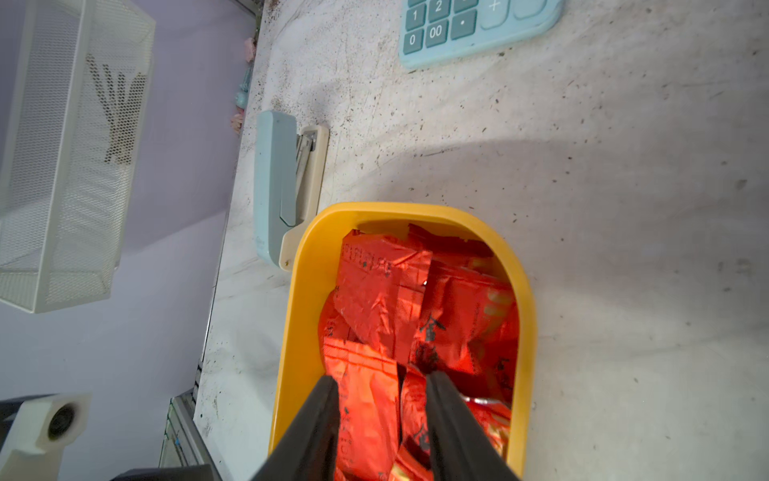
**Question:** How far must the end effector travel sideways and vertically to aim directly at the red sachet at (x=383, y=267)? Answer in a sentence.
**Answer:** The move is 0.001 m right and 0.007 m up.

**Question:** What depth would a depth sensor at the camera report for the red sachet at (x=383, y=267)? Tell me briefly.
**Answer:** About 0.147 m from the camera.

